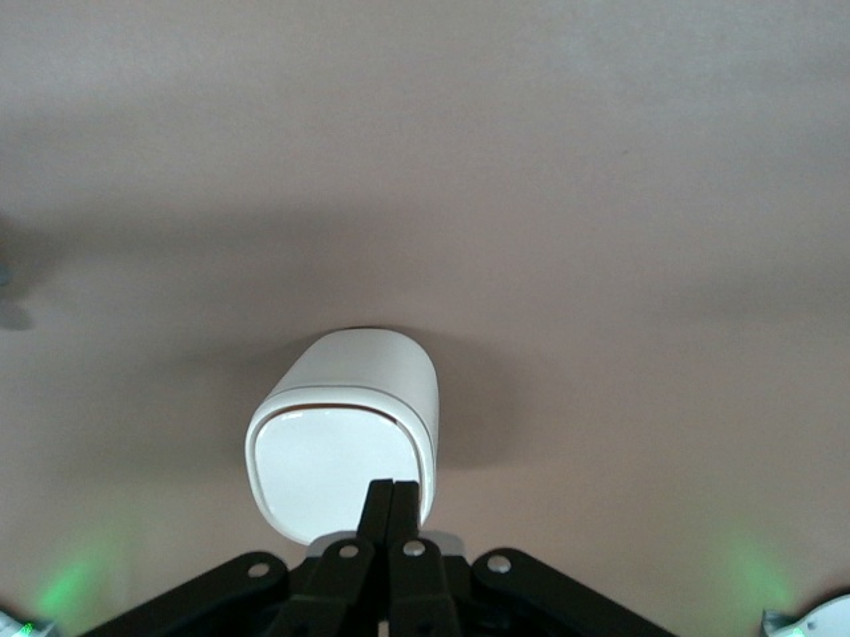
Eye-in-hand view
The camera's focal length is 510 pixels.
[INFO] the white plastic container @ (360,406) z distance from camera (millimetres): 326
